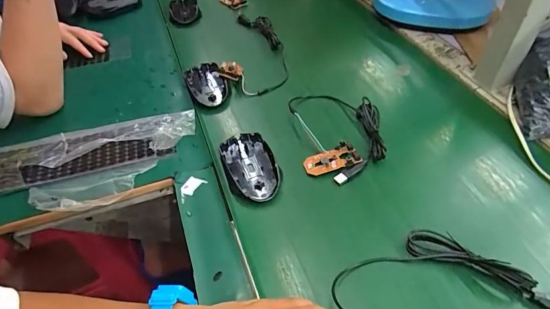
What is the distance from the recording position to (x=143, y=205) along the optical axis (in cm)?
51.0

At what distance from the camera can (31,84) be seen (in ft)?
1.630

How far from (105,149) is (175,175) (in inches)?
4.52

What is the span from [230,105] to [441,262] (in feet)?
1.172

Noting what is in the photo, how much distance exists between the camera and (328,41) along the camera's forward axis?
825mm

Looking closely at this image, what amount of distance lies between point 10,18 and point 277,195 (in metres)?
0.369

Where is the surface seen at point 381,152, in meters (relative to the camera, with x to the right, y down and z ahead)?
(0.132, -0.002, 0.464)

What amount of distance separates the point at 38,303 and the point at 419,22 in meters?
0.720

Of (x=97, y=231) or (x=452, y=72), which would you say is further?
(x=452, y=72)

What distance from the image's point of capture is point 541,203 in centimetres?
42.1

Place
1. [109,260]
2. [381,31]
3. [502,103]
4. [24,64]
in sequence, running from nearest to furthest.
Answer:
[24,64]
[502,103]
[381,31]
[109,260]

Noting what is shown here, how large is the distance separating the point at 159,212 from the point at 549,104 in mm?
540

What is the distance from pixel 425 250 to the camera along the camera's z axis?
374mm

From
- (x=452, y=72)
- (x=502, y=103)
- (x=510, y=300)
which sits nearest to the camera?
(x=510, y=300)

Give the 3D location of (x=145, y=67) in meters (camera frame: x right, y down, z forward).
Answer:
(-0.223, -0.151, 0.635)

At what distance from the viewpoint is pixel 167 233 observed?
565mm

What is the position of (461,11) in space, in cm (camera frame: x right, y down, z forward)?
(34.0, -26.0, 68.6)

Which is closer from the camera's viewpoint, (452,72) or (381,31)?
(452,72)

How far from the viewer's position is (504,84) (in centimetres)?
54.9

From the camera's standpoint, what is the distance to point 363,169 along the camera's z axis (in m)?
0.460

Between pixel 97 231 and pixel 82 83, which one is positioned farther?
pixel 82 83

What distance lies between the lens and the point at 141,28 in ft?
2.397

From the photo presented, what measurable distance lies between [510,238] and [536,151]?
0.145 m
